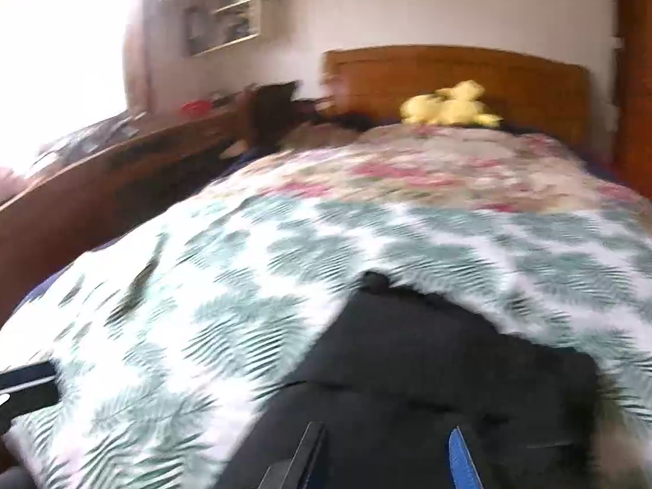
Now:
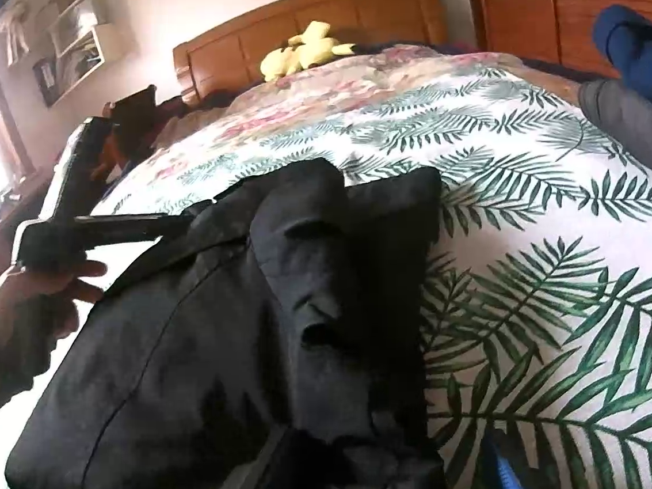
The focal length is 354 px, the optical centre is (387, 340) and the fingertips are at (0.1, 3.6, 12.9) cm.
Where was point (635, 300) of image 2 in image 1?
out of view
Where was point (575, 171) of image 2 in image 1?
out of view
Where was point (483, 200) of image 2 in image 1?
[621, 398]
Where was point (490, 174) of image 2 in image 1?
[630, 369]
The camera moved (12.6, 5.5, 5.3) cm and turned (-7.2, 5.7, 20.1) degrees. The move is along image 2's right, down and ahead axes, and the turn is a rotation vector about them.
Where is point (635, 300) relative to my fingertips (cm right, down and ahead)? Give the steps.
Same point in image 1: out of view, so can't triangulate
Estimated depth ≈ 14.6 cm
Right of the camera ≈ 12.5 cm
Down from the camera ≈ -2.0 cm
From the fingertips = (right, down, depth) − fingertips = (12.5, -2.0, 14.6) − (0.1, 3.6, 12.9) = (12.4, -5.6, 1.7) cm
Would the fingertips close on that exact spot? no
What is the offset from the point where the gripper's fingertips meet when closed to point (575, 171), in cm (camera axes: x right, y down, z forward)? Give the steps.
Same point in image 1: out of view, so can't triangulate
Estimated depth ≈ 24.3 cm
Right of the camera ≈ 15.8 cm
Down from the camera ≈ -14.3 cm
From the fingertips = (right, down, depth) − fingertips = (15.8, -14.3, 24.3) − (0.1, 3.6, 12.9) = (15.7, -17.9, 11.4) cm
Would the fingertips close on that exact spot? no
